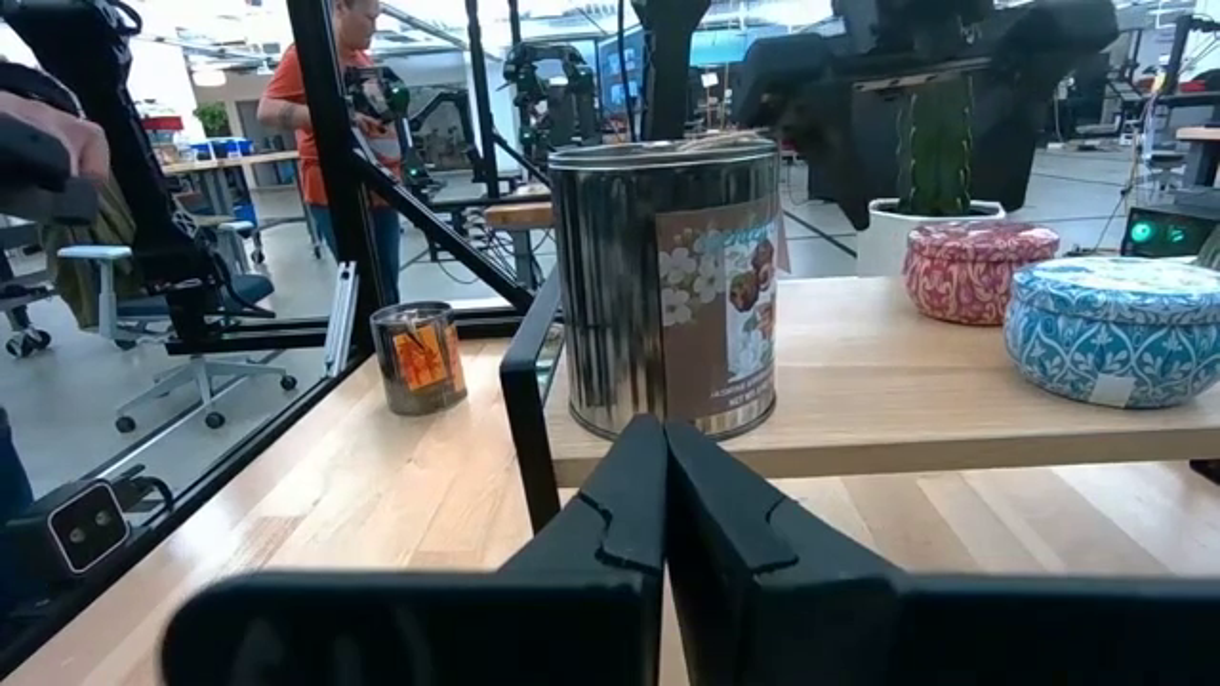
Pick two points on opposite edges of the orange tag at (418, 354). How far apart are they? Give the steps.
Physical span: about 4.5 cm
Edge pixels: (414, 337), (428, 385)
Span in pixels = sqrt((428 - 414)^2 + (385 - 337)^2) = 50 px
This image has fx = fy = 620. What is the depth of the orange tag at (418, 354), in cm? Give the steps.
Distance from the camera = focal length * physical span / span in pixels = 620 * 4.5 / 50 = 55.8 cm
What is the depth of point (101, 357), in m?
3.38
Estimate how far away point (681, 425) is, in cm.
10.0
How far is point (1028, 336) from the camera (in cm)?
21.3
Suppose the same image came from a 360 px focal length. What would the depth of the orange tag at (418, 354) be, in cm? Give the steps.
Distance from the camera = focal length * physical span / span in pixels = 360 * 4.5 / 50 = 32.4 cm
